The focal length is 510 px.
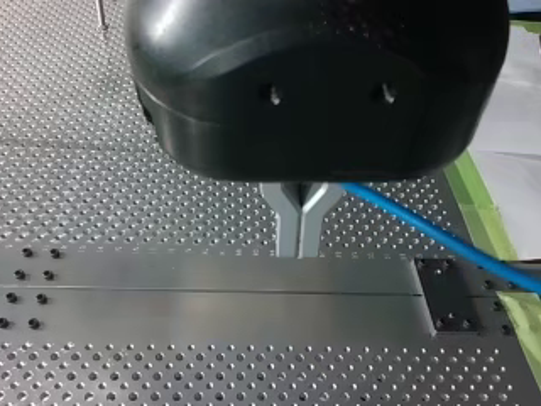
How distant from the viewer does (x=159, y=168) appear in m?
0.690

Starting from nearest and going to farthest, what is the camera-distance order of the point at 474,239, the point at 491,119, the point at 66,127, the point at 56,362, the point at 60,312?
the point at 56,362 < the point at 60,312 < the point at 474,239 < the point at 66,127 < the point at 491,119

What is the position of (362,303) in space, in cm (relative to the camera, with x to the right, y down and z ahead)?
(10.2, 11.2, 57.1)

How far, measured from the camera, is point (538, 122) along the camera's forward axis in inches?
34.30

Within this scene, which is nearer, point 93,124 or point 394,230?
point 394,230

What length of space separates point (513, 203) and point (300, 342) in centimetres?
37.9

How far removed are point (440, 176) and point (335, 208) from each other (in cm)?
17.4

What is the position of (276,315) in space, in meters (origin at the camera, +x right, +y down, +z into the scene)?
(0.006, 0.121, 0.549)

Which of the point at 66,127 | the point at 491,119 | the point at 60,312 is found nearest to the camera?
the point at 60,312

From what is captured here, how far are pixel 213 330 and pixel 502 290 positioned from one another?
34.0 cm

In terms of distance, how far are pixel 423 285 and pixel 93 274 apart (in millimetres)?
372

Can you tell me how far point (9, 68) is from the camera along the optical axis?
81.4 centimetres

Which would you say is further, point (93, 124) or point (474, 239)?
point (93, 124)

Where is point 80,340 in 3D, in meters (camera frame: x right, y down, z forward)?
(-0.189, 0.137, 0.505)

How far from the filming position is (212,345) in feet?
1.694

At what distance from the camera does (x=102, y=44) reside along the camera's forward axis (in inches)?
34.96

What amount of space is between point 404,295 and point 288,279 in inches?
5.27

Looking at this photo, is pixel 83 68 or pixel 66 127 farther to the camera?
pixel 83 68

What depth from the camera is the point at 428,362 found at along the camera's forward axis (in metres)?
0.528

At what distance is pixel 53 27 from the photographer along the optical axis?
0.911 metres

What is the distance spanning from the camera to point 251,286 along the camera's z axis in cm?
57.1

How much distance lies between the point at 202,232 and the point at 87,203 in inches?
5.85

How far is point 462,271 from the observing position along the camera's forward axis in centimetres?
61.7
